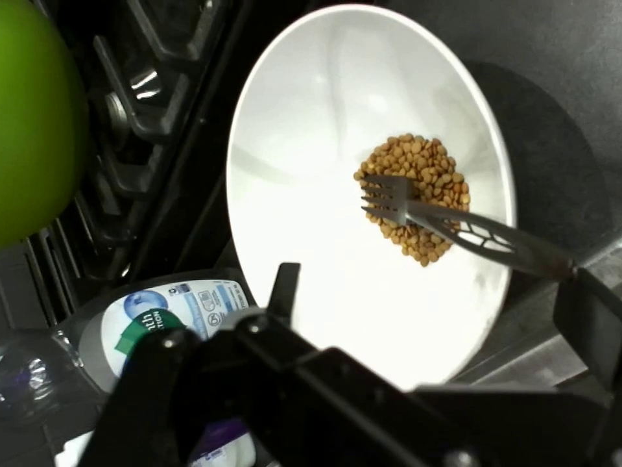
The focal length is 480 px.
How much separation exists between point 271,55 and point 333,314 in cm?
14.6

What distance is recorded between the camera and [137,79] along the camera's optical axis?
31.1 centimetres

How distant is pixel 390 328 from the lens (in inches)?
10.29

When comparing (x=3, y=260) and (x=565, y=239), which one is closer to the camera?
(x=565, y=239)

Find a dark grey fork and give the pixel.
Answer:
(482, 237)

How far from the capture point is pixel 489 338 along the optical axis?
251mm

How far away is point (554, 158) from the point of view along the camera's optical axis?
212 millimetres

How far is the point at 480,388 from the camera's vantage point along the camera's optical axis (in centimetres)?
9.5

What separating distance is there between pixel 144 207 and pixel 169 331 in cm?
25.6

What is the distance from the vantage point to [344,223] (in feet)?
0.947

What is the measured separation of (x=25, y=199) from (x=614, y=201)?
12.83 inches

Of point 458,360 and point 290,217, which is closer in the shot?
point 458,360

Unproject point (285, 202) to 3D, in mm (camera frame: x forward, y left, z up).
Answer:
(288, 15, 19)

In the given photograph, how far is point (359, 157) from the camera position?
0.270m

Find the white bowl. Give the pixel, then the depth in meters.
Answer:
(293, 162), 0.279 meters

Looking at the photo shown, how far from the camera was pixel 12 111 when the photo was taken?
0.282 meters

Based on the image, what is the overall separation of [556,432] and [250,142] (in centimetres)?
21.9

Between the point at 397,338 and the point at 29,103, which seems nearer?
the point at 397,338

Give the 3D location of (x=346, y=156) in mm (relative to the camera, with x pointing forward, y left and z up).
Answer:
(274, -20, 44)
